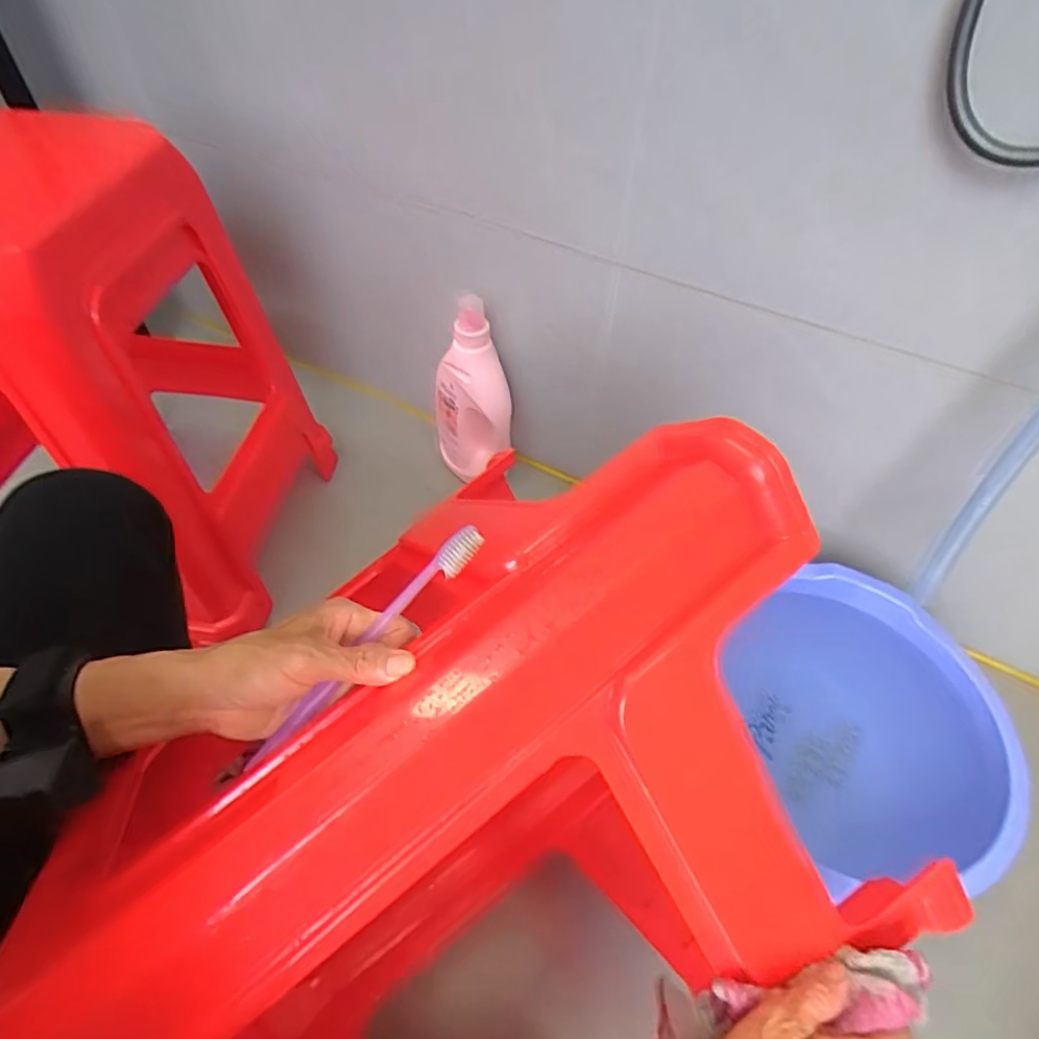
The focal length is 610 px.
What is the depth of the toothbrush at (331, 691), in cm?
34.4
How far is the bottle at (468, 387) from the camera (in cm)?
92.9
